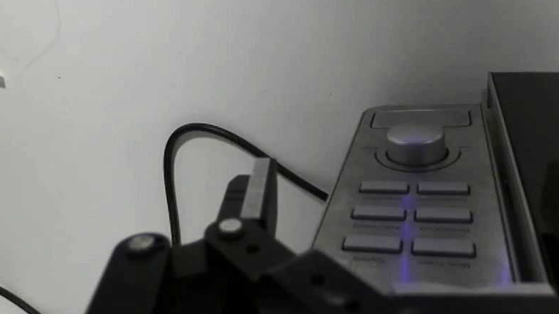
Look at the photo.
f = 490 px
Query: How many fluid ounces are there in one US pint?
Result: There are 16 US fluid ounces in one US pint.
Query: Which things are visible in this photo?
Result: The photo shows a grey control panel with a knob and buttons, a black cable, a pale surface, and dark gripper parts in the foreground.
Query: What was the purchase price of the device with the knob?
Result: The purchase price of the device cannot be determined from the photo.
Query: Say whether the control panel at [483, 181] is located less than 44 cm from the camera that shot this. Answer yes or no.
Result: Yes
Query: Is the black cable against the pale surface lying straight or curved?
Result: The black cable is curved, bending over in an arch.
